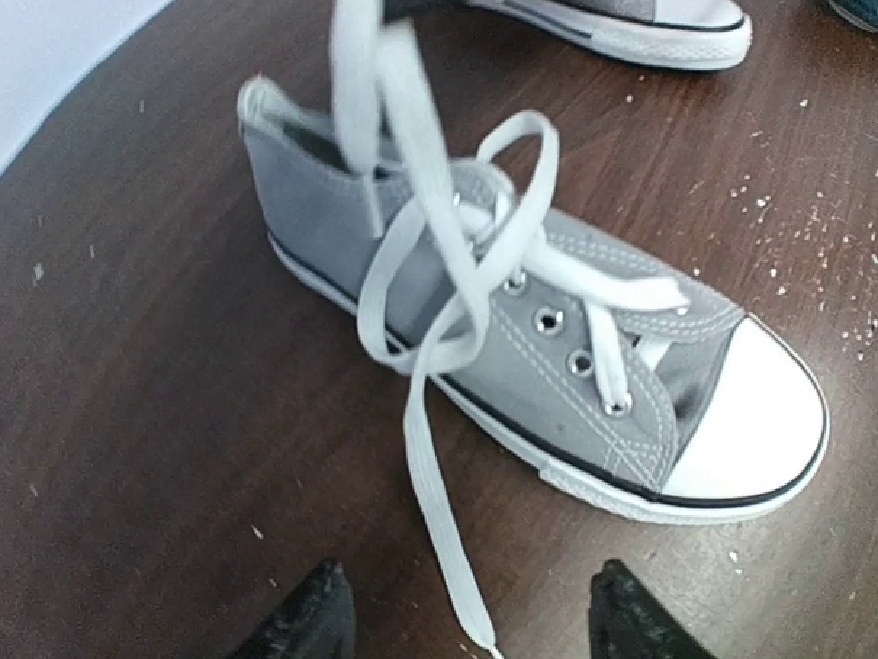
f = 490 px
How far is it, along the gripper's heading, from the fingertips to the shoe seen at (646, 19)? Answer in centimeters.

20.6 centimeters

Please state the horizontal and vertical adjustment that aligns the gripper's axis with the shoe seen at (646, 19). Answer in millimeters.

Right: 95 millimeters / up: 153 millimeters

